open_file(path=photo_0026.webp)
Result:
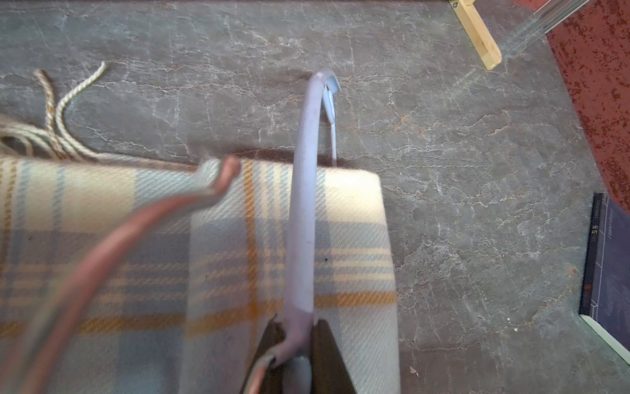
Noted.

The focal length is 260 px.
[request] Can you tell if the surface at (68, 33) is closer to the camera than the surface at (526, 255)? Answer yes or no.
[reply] Yes.
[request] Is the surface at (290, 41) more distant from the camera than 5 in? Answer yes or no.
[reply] Yes.
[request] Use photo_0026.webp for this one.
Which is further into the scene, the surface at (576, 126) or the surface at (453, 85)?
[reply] surface at (576, 126)
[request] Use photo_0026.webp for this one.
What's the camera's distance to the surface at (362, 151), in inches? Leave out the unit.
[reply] 10.2
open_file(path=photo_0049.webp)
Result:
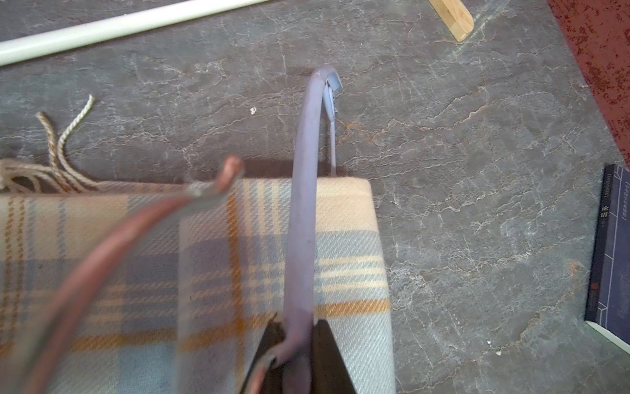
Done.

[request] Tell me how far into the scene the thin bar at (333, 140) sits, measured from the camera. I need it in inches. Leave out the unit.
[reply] 9.6
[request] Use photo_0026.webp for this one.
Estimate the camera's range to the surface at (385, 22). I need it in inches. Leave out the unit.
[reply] 13.1
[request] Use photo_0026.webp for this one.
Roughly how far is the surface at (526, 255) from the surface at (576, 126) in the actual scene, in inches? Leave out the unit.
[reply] 10.8
